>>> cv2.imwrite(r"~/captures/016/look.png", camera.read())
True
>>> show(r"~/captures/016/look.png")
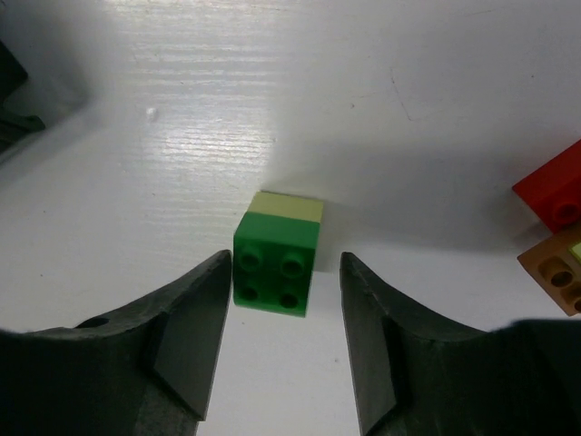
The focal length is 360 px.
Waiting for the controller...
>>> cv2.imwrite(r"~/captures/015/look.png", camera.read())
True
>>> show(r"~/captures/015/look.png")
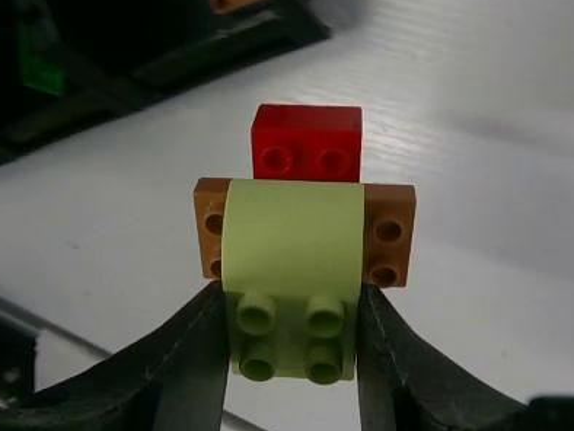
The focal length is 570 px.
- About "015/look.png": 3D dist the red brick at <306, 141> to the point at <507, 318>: 0.198 m.
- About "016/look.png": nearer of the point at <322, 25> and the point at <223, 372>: The point at <322, 25>.
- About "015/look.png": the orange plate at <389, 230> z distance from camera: 0.162 m.
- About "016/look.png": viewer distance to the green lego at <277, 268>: 0.138 m.
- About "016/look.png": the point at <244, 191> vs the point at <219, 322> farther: The point at <244, 191>.
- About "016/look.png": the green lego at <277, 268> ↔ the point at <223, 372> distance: 0.133 m.
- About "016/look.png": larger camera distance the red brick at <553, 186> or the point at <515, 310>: The point at <515, 310>.
